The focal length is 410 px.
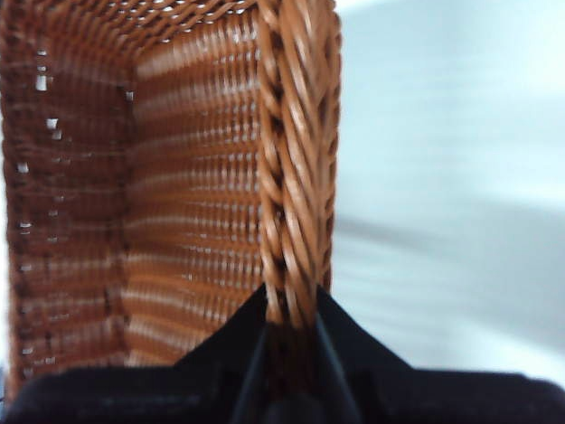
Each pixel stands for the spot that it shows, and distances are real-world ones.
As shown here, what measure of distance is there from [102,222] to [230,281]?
9.2 cm

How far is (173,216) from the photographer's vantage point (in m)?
0.216

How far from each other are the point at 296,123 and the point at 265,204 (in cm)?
2.2

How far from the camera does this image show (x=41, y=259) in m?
0.210

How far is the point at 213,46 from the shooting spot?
0.200 m

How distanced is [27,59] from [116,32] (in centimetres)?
4.6

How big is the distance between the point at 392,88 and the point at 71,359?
25.0 centimetres

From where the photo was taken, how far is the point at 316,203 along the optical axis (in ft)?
0.344

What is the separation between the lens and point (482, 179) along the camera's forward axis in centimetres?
22.8

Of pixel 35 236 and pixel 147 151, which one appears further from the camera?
pixel 147 151

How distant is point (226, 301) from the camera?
0.628 ft

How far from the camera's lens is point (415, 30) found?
27.0cm

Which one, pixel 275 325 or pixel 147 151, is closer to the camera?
pixel 275 325

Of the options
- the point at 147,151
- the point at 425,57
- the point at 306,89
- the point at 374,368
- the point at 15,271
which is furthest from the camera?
the point at 425,57

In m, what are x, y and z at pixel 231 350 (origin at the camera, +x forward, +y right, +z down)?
(0.086, -0.011, 0.029)

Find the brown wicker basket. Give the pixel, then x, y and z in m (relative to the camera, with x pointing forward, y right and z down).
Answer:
(175,177), at (0.216, -0.056, -0.018)

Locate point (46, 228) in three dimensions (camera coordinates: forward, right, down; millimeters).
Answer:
(212, -121, 8)

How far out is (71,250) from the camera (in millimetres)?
221
